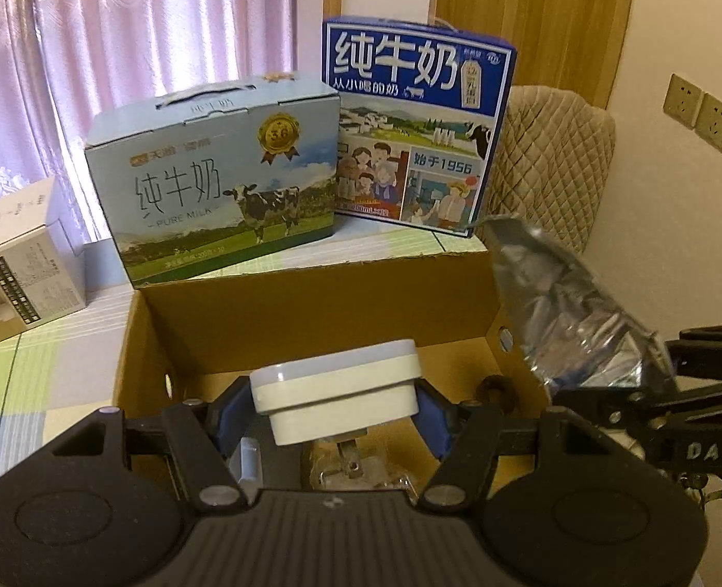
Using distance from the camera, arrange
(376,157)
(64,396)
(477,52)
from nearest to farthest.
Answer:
(64,396), (477,52), (376,157)

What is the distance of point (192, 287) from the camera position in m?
0.267

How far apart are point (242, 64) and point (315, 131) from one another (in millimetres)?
931

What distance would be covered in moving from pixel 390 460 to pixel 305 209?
305 millimetres

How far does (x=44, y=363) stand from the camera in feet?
1.074

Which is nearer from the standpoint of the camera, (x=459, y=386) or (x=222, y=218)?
(x=459, y=386)

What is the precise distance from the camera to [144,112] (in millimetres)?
329

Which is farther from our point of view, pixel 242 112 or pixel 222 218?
pixel 222 218

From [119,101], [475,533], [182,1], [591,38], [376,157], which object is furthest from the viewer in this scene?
[119,101]

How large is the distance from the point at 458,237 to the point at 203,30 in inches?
41.56

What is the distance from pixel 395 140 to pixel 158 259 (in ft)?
1.058

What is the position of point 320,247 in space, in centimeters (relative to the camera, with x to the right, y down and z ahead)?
(-5.3, -6.1, 50.3)

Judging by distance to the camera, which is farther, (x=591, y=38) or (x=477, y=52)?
(x=591, y=38)

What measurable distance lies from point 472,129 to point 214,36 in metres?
1.016

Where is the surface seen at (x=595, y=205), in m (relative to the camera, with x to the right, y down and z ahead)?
(0.547, -0.201, 0.757)

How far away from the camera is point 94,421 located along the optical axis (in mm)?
76

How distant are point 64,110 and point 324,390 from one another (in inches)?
53.91

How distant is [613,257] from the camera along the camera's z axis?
77.7 centimetres

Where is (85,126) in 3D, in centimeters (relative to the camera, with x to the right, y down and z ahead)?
(-91.3, -56.6, 95.8)

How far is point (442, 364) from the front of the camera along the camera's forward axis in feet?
1.270

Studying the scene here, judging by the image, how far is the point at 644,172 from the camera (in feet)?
2.087

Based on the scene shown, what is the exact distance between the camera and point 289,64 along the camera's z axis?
3.632 ft

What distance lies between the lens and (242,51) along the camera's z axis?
3.336 ft
